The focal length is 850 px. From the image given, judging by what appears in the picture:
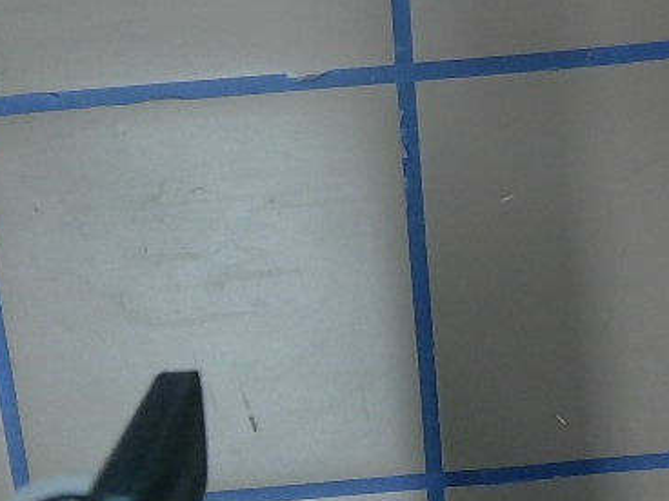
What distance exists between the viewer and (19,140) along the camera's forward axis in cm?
47.0

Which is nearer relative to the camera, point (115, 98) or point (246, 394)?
point (115, 98)

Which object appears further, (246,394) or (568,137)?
(246,394)

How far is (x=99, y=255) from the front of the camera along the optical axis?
483 mm

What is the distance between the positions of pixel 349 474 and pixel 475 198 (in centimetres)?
17.8

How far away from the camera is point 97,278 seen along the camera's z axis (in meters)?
0.487

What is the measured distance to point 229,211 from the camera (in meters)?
0.473

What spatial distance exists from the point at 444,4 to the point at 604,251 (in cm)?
16.3

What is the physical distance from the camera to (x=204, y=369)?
49.7 cm

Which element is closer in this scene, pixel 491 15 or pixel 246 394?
pixel 491 15

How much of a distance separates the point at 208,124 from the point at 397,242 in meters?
0.122

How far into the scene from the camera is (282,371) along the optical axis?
495mm

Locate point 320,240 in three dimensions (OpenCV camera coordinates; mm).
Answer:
(-7, -6, 474)

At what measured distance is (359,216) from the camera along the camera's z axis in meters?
0.470

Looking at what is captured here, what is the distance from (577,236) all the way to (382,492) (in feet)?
0.617

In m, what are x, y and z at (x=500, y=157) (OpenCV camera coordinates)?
(0.091, -0.051, 0.457)

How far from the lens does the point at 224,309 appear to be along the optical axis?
0.487 m

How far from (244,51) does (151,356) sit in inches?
7.10

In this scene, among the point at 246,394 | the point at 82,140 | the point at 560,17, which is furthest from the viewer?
the point at 246,394

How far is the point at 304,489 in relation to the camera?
0.512 metres

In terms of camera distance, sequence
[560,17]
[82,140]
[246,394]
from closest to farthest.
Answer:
[560,17], [82,140], [246,394]

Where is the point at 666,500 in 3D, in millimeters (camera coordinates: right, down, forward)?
(196, 148, 502)

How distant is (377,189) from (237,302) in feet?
0.333
